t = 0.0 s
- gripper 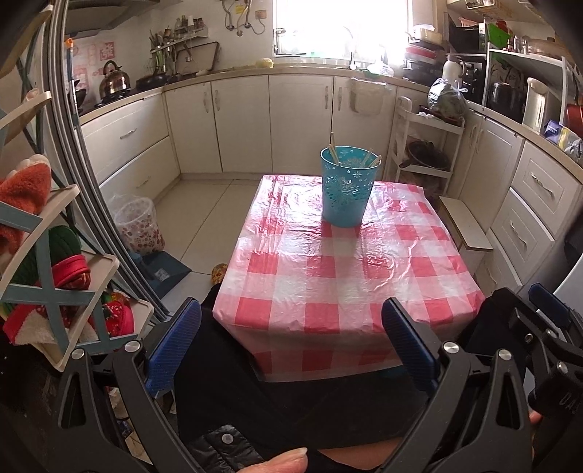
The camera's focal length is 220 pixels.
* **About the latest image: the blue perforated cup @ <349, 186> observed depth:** 17.0 inches
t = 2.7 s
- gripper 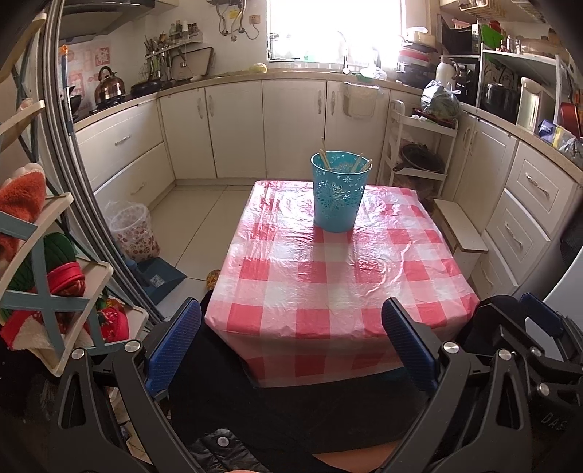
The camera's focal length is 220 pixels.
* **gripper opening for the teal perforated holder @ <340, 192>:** 4.3 inches
